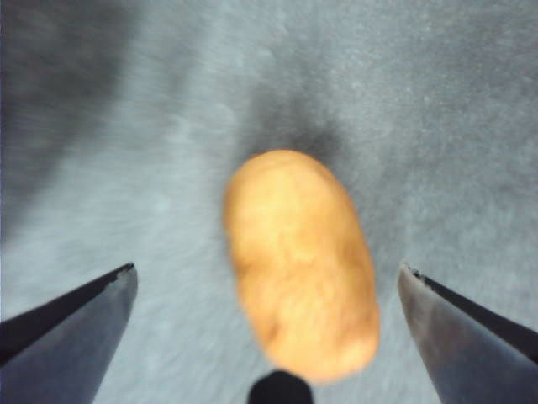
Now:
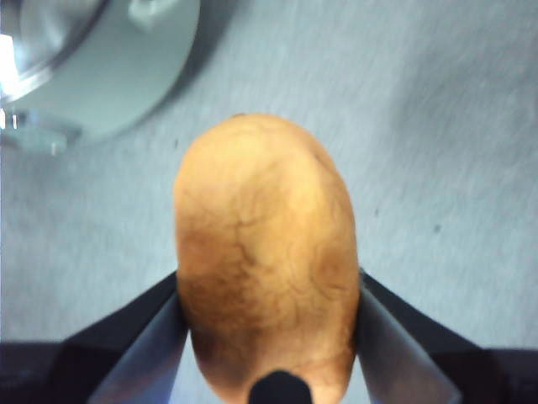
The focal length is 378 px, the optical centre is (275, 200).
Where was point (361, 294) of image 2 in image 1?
on the gripper
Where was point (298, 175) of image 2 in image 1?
moved
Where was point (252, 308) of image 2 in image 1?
moved
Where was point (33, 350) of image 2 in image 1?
on the gripper
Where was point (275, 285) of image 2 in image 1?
moved
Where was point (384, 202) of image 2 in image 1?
out of view
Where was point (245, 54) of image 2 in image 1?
[96, 207]
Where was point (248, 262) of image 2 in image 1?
moved
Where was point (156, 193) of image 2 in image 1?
out of view
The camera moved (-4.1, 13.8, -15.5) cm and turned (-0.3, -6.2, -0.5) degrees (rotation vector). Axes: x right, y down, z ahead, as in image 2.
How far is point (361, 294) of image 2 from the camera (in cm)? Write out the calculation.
Same point in image 1: it moves with the camera, so can't triangulate
Depth by eye ≈ 11.1 cm
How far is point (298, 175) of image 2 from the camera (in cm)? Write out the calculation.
Same point in image 1: it moved, so can't triangulate
Depth by eye ≈ 9.1 cm
